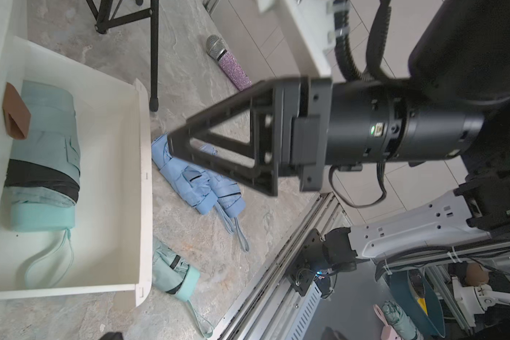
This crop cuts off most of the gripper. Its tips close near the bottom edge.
What direction, left or right, puts the gripper in line with the open drawer at column 143, row 183? Tell me briefly.
Answer: Pretty sure it's left.
i need the depth for the open drawer at column 143, row 183
Use a full sentence.
Answer: The camera is 288 millimetres from the open drawer at column 143, row 183.
